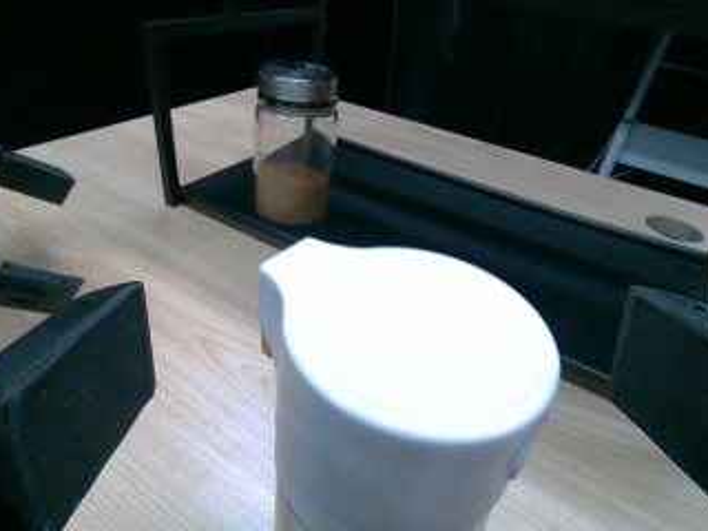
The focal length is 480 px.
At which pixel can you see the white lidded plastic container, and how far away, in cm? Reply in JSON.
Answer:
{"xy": [412, 388], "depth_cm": 8.2}

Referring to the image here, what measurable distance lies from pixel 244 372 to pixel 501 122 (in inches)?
85.10

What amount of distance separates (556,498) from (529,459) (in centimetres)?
1.9

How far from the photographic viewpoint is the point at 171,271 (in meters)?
0.309

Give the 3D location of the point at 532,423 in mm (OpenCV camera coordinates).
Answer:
(30, 27, 81)

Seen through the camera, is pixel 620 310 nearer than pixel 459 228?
Yes

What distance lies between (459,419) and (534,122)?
2245 millimetres

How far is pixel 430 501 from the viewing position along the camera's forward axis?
83 millimetres

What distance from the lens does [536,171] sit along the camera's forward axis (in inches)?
20.11

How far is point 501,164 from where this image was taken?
1.682 feet

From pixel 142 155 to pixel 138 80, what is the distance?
0.665 meters

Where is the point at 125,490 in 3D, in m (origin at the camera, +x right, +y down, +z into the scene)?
(-0.092, 0.090, 0.189)

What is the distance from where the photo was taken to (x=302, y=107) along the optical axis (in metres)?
0.302

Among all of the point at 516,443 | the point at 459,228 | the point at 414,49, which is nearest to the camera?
the point at 516,443

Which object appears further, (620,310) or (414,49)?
(414,49)

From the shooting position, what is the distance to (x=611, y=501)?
0.205 metres

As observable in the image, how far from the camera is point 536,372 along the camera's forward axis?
0.089 m

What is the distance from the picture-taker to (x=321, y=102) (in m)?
0.307
